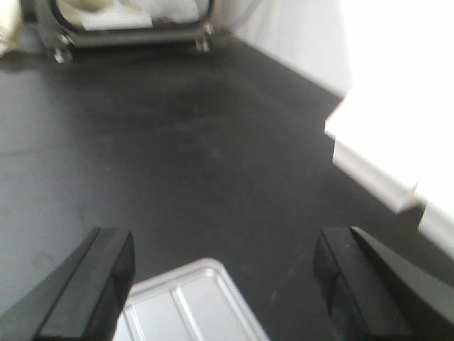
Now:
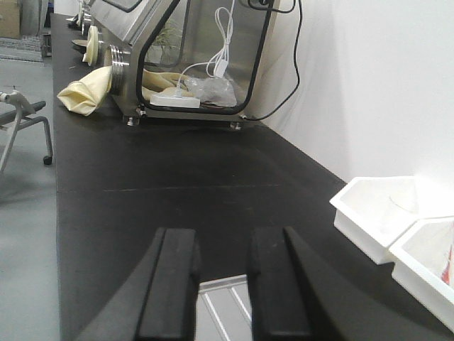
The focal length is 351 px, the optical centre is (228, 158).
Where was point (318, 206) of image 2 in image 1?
[310, 136]
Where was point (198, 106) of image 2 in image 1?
[148, 24]
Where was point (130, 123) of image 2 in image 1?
[58, 58]
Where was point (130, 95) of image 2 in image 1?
[47, 19]
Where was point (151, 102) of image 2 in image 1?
[83, 27]
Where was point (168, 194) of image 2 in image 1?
[98, 150]
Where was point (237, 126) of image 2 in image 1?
[205, 45]
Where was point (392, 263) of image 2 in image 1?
[418, 209]
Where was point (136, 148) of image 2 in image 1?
[61, 90]
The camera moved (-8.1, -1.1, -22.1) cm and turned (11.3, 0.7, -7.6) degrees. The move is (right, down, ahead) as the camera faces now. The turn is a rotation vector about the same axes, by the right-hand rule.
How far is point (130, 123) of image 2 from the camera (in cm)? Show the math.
Match in image 1: (58, 58)
Lens distortion: small
Without the rotation = (58, 58) rotated by (-11.3, -0.7, 7.6) degrees = (70, 108)
Parallax in x = 70 − 130 = -60 px
Pixels from centre = 70 − 228 = -158 px
Depth = (focal length × move right − pixels from centre × move ahead) / parallax = (351 × (-8.1) − (-158) × (-22.1)) / (-60) = (-2843.1 − 3491.8) / (-60) = -6334.9 / (-60) = 105.6 cm
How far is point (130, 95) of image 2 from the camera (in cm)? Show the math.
Match in image 1: (47, 19)
Lens distortion: small
Without the rotation = (47, 19) rotated by (-11.3, -0.7, 7.6) degrees = (67, 72)
Parallax in x = 67 − 130 = -63 px
Pixels from centre = 67 − 228 = -161 px
Depth = (focal length × move right − pixels from centre × move ahead) / parallax = (351 × (-8.1) − (-161) × (-22.1)) / (-63) = (-2843.1 − 3558.1) / (-63) = -6401.2 / (-63) = 101.6 cm
